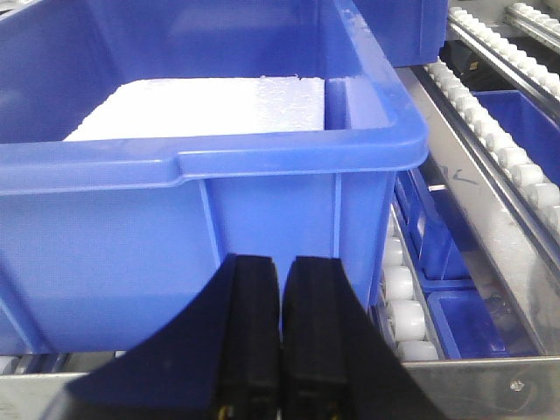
**Camera-to-pixel (105,114) range? In cm, please. Reply in plain English.**
46.1 centimeters from the camera.

**Let me know the depth of pixel (175,158). In cm, please. Reply in plain English.**
Maybe 18.8 centimeters.

**am i right that pixel (530,199) is further from camera than pixel (389,369)**
Yep

